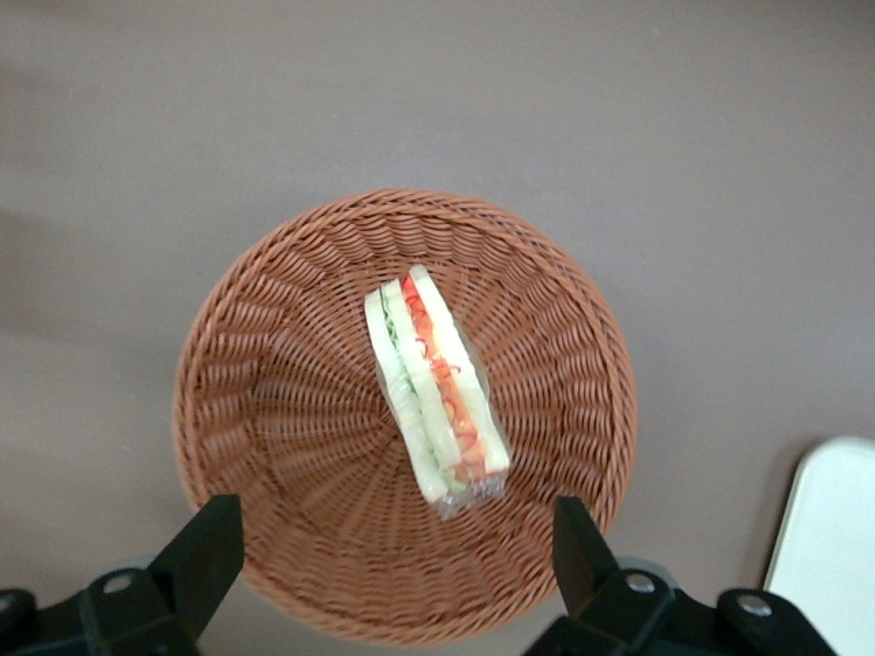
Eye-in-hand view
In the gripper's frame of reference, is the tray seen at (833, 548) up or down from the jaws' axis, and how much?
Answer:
5.8 inches down
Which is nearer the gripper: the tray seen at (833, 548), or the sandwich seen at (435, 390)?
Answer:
the sandwich
